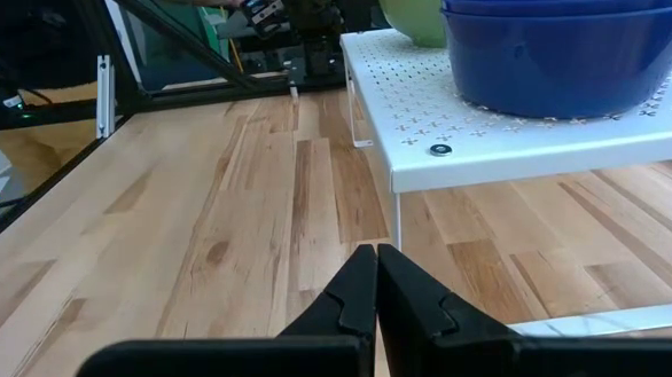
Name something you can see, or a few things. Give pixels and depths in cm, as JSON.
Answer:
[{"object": "rack", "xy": [486, 133], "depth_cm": 16.7}, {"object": "white patterned bowls", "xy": [411, 12], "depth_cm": 28.5}]

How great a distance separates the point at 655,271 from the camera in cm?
26.0

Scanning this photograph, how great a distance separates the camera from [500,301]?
0.253 m

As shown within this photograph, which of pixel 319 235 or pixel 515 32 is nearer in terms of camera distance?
pixel 515 32

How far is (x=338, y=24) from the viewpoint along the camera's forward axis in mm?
662

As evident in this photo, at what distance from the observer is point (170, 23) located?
2.130 ft

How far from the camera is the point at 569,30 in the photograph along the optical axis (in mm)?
140

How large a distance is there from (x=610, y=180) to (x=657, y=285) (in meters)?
0.144

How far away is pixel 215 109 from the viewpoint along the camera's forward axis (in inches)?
26.79

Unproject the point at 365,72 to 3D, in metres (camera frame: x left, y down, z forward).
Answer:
(-0.022, -0.085, 0.274)

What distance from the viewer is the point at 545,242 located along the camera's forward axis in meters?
0.297

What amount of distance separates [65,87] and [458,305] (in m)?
0.895

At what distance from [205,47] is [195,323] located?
0.555 m

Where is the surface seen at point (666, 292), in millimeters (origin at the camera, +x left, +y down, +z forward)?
(-224, 71, 243)

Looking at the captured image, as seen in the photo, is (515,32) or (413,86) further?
(413,86)

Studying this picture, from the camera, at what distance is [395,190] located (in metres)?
0.153

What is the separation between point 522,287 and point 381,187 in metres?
0.175

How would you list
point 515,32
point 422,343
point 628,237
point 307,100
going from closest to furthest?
point 422,343 → point 515,32 → point 628,237 → point 307,100
